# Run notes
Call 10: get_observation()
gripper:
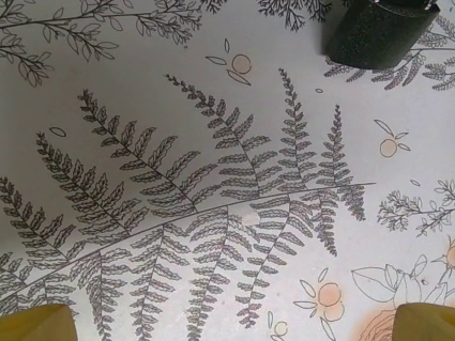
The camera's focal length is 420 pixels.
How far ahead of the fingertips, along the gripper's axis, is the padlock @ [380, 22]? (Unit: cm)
8.3 centimeters
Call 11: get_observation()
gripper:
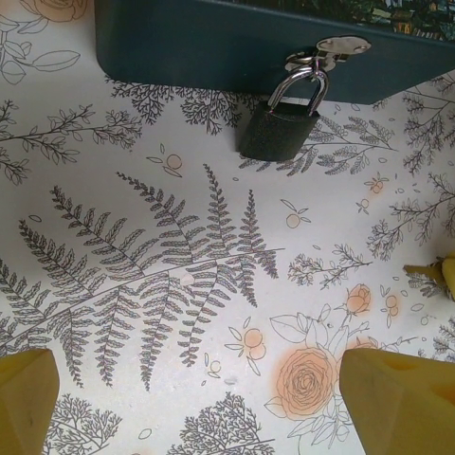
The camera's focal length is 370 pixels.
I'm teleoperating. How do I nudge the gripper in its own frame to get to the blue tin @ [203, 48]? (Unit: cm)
0.3 centimeters to the left / 7.3 centimeters up / 8.8 centimeters forward
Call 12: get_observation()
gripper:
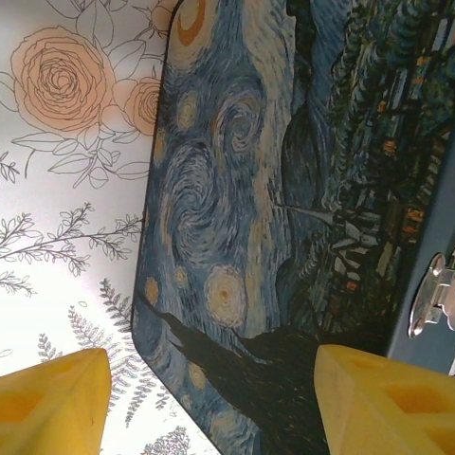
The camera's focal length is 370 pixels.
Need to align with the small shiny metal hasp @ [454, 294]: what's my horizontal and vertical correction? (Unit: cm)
6.9 centimeters to the right / 0.9 centimeters up
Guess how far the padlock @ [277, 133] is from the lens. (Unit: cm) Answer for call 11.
17.6 centimeters
